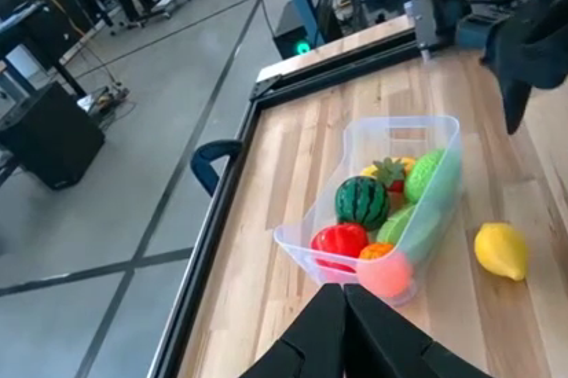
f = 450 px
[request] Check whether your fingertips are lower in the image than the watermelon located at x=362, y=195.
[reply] yes
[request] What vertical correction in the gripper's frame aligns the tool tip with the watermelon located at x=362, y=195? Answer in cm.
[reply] 6.6 cm down
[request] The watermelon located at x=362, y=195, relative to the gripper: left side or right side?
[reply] right
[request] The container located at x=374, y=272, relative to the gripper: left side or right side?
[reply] right
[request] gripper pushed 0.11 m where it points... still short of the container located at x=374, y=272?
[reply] yes
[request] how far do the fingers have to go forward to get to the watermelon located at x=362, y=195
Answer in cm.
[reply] 33.7 cm
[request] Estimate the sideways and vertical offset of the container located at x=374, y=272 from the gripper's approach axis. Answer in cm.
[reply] 4.6 cm right, 11.2 cm down
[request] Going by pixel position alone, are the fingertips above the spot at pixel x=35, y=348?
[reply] yes
